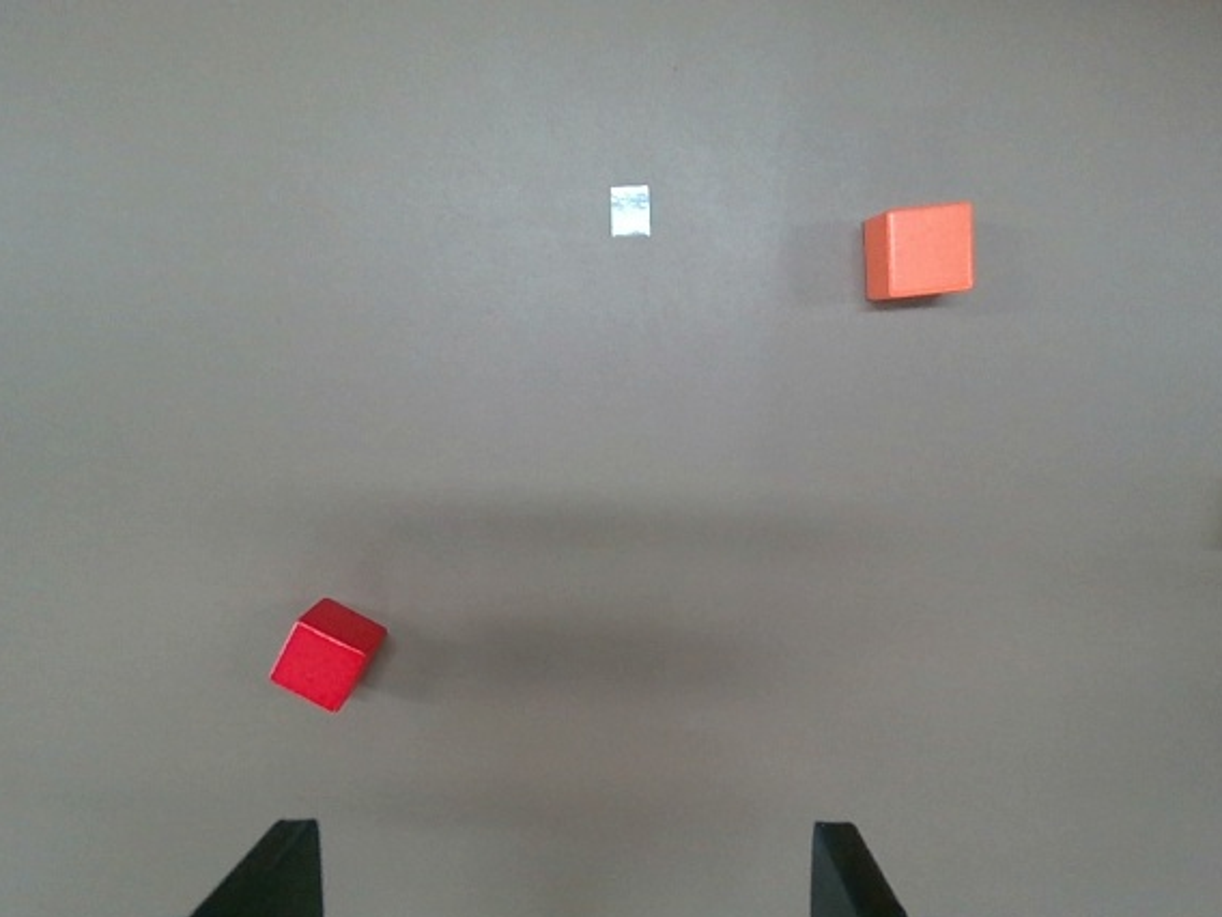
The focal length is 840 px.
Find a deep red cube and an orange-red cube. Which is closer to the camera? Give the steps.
Deep red cube: pixel (328, 655), depth ≈ 53.8 cm
Orange-red cube: pixel (919, 250), depth ≈ 48.0 cm
Compare the depths: 48.0 < 53.8
Answer: orange-red cube
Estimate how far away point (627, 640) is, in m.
0.58
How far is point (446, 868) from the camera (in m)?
0.62
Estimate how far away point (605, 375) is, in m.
0.54
